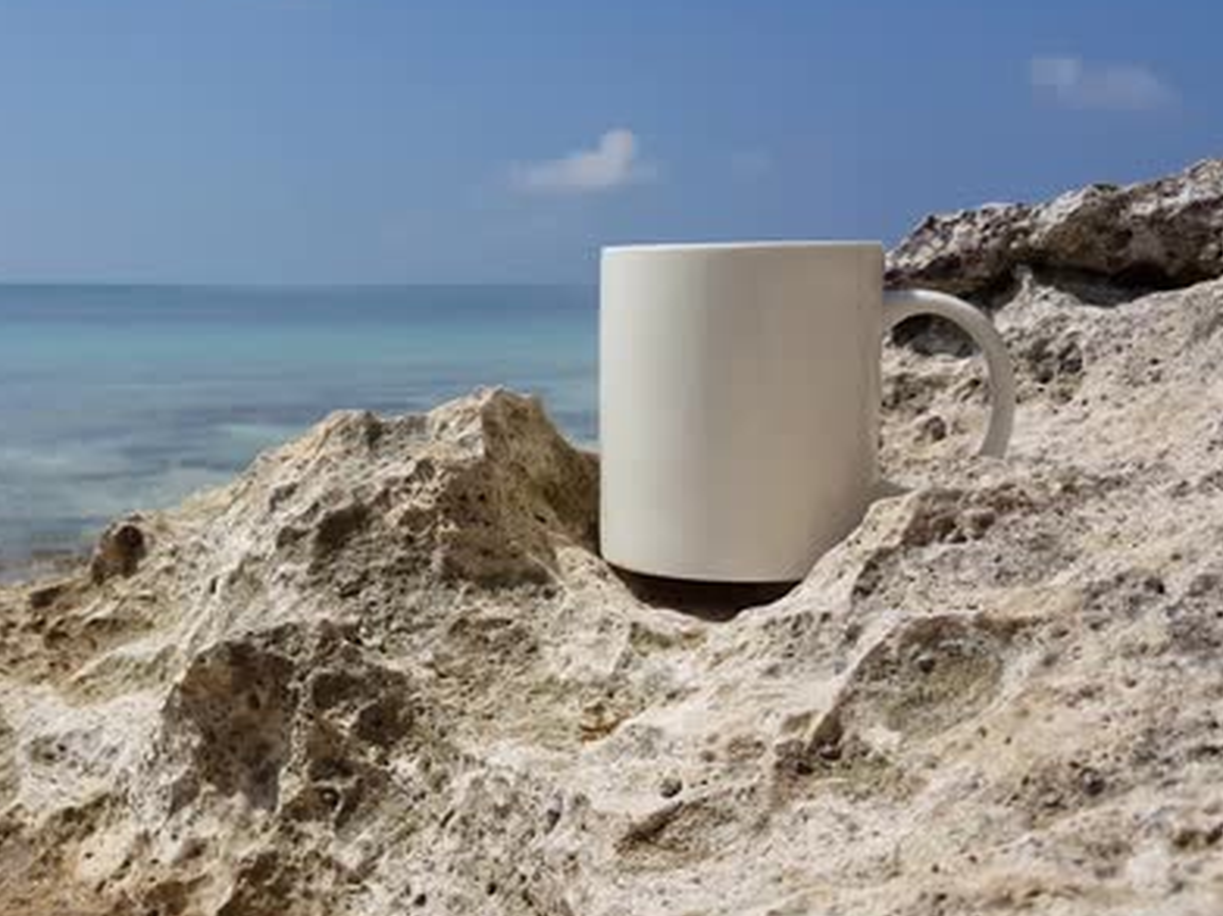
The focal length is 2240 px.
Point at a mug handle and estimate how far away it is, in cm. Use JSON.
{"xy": [980, 339], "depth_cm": 67.7}
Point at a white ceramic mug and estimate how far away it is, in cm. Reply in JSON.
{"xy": [752, 401], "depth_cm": 64.9}
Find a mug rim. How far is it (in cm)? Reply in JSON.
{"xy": [742, 248], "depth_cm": 64.0}
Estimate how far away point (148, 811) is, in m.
0.647
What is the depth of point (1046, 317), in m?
0.792
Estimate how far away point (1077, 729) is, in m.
0.508
